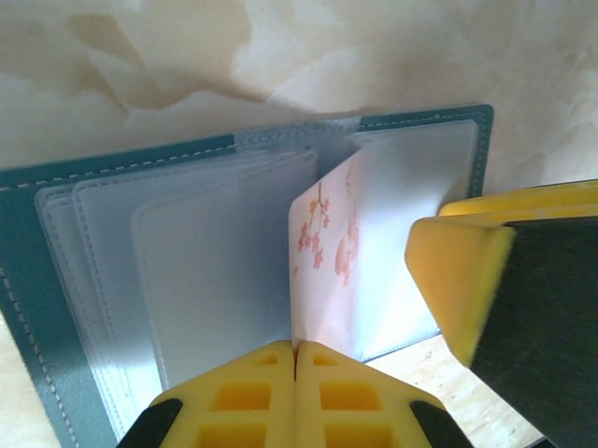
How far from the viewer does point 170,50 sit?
0.087 meters

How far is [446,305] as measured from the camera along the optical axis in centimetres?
9.4

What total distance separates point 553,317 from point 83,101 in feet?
0.366

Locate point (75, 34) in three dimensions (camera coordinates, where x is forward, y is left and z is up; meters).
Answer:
(0.078, 0.047, 0.041)

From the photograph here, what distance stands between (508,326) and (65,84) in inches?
4.38

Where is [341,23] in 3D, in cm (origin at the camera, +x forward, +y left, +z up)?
(10.1, -1.4, 5.7)

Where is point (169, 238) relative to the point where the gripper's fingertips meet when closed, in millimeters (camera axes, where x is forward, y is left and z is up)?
(10, 36, 31)

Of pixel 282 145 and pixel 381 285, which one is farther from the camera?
pixel 381 285

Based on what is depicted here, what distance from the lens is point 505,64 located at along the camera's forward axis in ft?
0.435

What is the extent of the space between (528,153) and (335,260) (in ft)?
0.341

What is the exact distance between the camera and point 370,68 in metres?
0.110

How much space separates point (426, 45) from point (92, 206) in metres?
0.109

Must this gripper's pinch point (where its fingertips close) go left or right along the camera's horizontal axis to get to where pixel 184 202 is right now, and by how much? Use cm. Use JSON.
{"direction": "left", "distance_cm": 3.1}

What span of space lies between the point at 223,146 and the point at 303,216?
0.095 feet

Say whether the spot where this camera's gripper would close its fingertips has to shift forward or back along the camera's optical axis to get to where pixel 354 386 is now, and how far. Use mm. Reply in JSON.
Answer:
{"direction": "back", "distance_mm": 23}

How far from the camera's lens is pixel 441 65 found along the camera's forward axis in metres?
0.121

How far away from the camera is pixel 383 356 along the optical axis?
0.167m

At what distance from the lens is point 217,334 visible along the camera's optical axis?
0.402 feet

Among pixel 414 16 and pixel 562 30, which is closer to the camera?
pixel 414 16

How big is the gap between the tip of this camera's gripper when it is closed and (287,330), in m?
0.042

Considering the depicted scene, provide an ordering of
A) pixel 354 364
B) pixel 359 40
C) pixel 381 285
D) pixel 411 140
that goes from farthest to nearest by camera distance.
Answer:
1. pixel 381 285
2. pixel 411 140
3. pixel 359 40
4. pixel 354 364

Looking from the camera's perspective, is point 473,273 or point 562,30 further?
point 562,30

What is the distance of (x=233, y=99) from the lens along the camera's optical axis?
0.318 ft

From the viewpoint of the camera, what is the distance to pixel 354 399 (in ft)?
0.235

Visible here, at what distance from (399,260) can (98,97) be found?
11.6 cm

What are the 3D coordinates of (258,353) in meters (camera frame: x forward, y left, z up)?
(0.082, 0.008, -0.028)

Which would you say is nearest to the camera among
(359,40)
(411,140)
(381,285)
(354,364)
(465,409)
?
(354,364)
